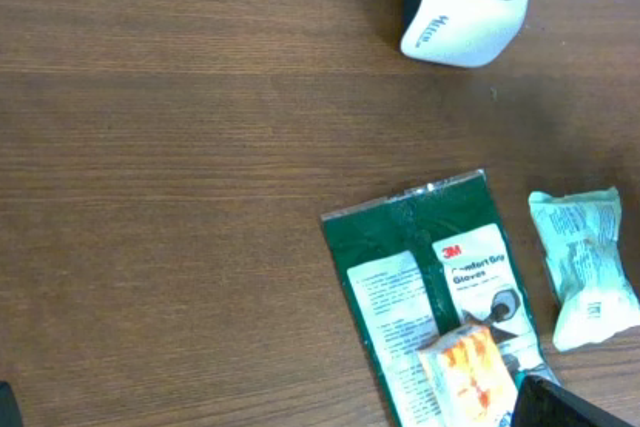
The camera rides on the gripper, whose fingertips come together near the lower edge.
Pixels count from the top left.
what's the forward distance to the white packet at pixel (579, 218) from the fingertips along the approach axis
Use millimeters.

Approx. 279 millimeters.

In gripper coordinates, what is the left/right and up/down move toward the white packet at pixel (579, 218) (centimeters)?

You'd move 23.8 centimeters to the right and 8.6 centimeters down.

